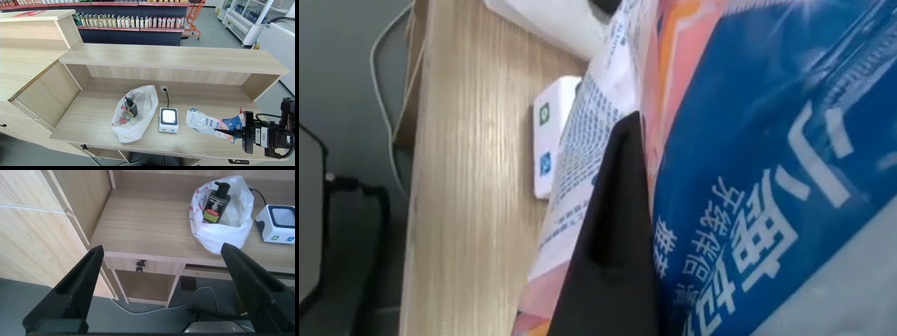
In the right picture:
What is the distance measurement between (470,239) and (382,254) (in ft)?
2.314

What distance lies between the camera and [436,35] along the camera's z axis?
380 millimetres

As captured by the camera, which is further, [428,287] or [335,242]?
[335,242]

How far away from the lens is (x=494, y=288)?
0.338 m

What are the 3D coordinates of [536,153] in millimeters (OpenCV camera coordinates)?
(-50, -12, 378)

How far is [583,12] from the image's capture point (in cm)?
39.8

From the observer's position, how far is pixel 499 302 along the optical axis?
1.104 feet

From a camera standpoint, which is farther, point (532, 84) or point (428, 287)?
point (532, 84)

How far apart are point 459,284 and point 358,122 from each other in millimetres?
830

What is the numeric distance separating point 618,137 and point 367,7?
48.13 inches

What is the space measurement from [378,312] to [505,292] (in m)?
0.693

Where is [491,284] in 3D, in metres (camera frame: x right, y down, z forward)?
(-0.078, 0.086, 0.338)

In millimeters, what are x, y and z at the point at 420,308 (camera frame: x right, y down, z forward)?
(-119, 95, 311)

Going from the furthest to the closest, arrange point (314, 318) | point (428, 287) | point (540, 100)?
1. point (314, 318)
2. point (540, 100)
3. point (428, 287)

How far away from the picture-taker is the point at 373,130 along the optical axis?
1.023m

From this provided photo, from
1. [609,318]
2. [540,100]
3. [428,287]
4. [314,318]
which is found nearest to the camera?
[609,318]

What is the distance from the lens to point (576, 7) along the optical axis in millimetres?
396

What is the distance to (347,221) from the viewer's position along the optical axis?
0.944 meters

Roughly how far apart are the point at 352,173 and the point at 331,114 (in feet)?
0.473

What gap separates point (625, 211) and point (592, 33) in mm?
354

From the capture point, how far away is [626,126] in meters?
0.102

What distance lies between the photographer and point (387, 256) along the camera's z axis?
3.107ft

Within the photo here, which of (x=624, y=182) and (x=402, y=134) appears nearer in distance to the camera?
(x=624, y=182)
